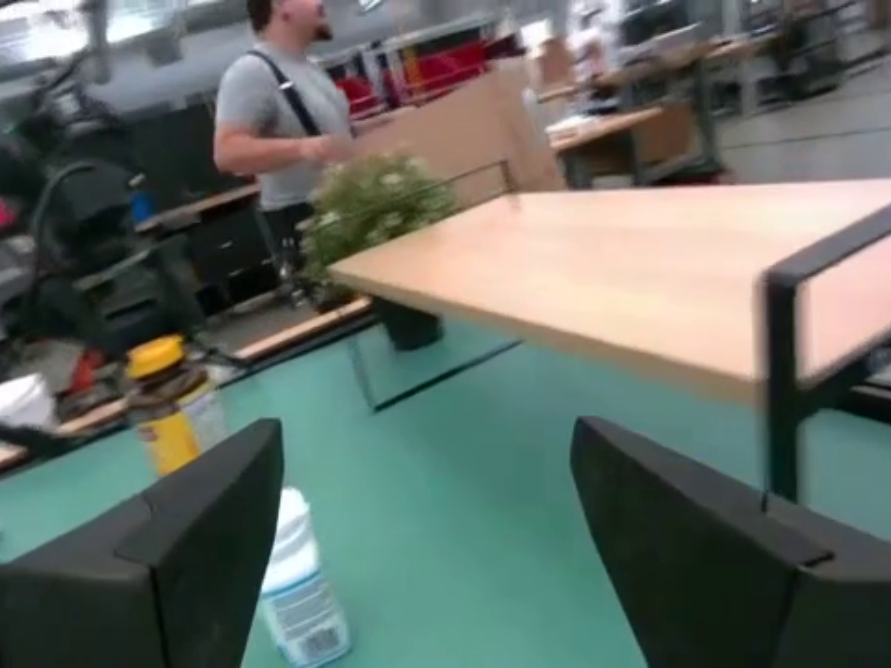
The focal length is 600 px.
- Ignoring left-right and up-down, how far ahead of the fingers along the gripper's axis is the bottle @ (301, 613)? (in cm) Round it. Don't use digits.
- thirteen centimetres
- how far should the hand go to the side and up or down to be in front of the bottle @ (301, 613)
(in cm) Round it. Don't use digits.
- four centimetres to the left, then eighteen centimetres down
